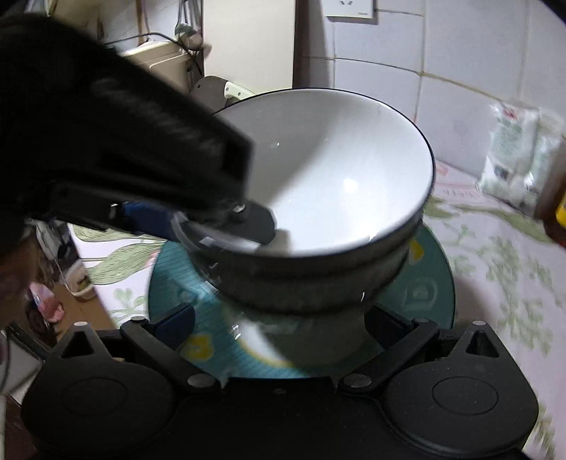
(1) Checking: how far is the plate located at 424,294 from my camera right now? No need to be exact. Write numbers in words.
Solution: fifteen centimetres
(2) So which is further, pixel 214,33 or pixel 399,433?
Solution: pixel 214,33
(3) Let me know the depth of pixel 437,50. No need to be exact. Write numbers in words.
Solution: twenty-four centimetres
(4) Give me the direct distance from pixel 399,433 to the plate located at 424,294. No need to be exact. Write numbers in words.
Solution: thirteen centimetres
